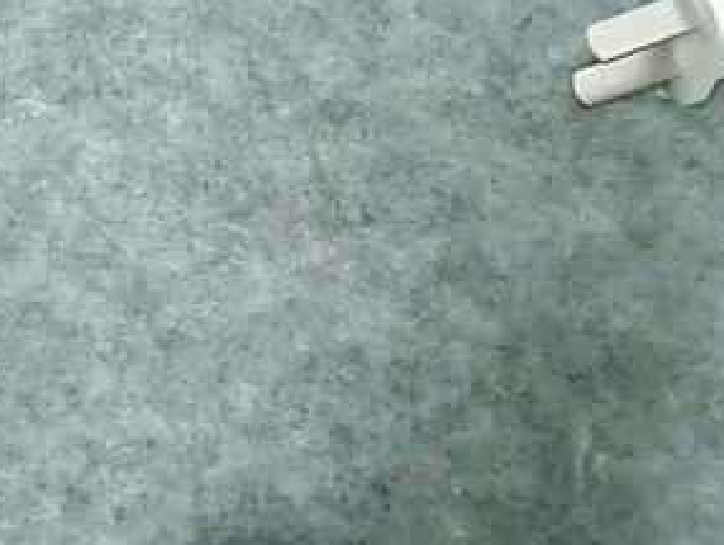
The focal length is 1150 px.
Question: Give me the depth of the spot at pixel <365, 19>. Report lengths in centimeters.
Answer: 17.9 centimeters

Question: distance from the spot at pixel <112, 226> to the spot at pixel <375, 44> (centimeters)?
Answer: 4.8 centimeters

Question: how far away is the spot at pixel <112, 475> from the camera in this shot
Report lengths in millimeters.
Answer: 158 millimeters

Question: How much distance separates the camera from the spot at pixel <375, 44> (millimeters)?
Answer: 178 millimeters

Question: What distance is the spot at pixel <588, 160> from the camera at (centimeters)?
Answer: 17.5 centimeters

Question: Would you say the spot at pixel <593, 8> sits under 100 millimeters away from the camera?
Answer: No

